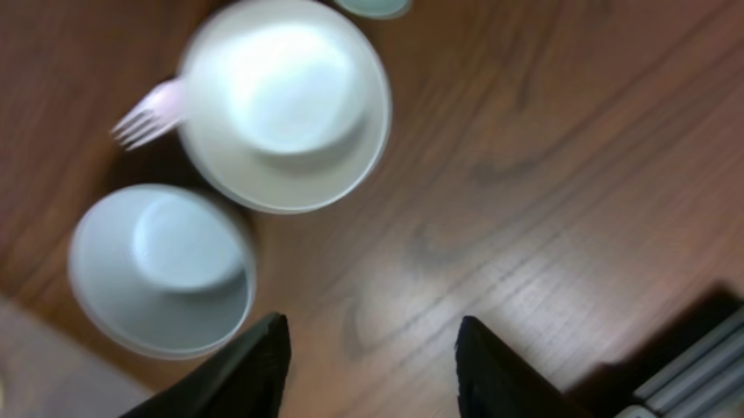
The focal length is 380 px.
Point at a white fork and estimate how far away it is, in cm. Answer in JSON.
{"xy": [154, 117], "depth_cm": 25.9}
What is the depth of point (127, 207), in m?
0.26
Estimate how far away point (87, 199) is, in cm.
27.7
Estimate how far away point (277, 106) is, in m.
0.25
